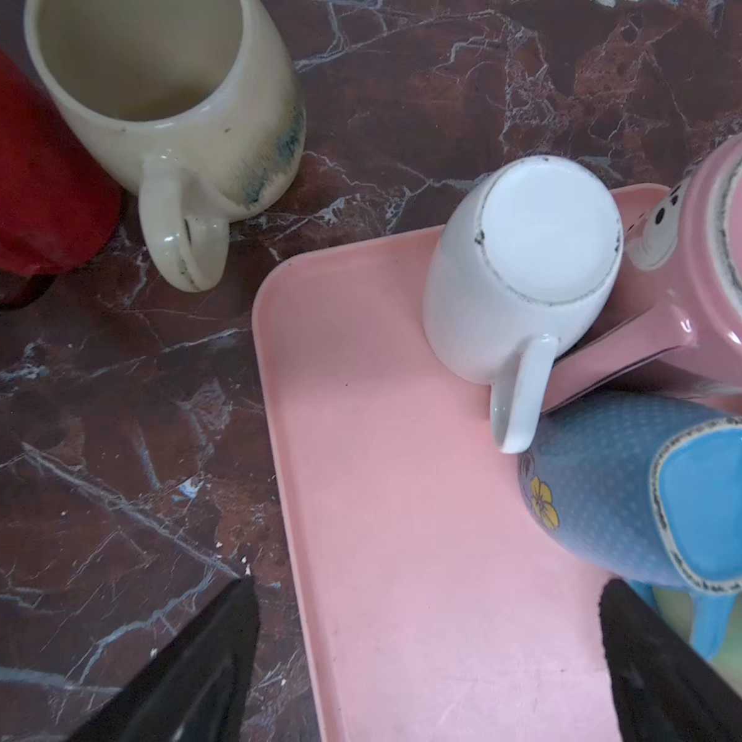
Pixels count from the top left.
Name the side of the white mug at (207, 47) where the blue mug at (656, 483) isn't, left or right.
left
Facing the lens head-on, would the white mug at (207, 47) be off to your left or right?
right
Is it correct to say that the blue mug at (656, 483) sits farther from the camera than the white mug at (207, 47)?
no
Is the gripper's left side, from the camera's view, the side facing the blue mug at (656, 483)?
no
